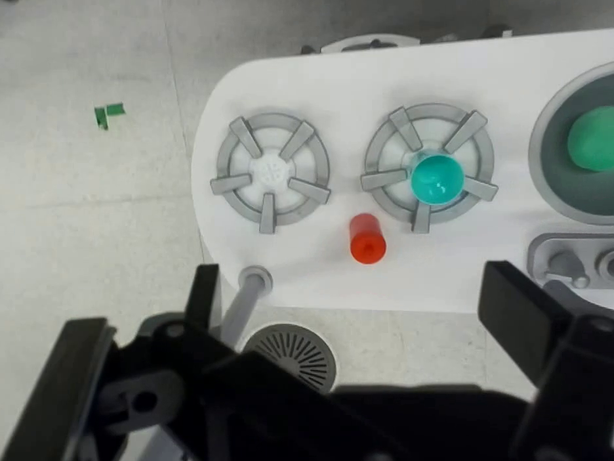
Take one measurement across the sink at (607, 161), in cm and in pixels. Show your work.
Actual size ≈ 17.0 cm
Opposite edges: (607, 64), (607, 224)
Size in the image = 224 − 64 = 160 px
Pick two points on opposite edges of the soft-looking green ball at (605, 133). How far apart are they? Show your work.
Actual size ≈ 6.9 cm
Opposite edges: (605, 106), (605, 171)
Size in the image = 171 − 106 = 65 px
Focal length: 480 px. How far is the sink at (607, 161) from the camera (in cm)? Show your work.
Distance from the camera = focal length × actual size / size in the image = 480 × 17.0 / 160 = 51.0 cm
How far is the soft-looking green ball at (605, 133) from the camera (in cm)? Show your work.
Distance from the camera = focal length × actual size / size in the image = 480 × 6.9 / 65 = 51.0 cm
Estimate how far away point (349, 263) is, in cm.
60.7
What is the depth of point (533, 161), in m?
0.530
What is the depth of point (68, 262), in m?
1.247
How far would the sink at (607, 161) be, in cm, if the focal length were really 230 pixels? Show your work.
Distance from the camera = focal length × actual size / size in the image = 230 × 17.0 / 160 = 24.4 cm
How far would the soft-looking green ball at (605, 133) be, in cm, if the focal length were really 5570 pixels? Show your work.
Distance from the camera = focal length × actual size / size in the image = 5570 × 6.9 / 65 = 591.3 cm
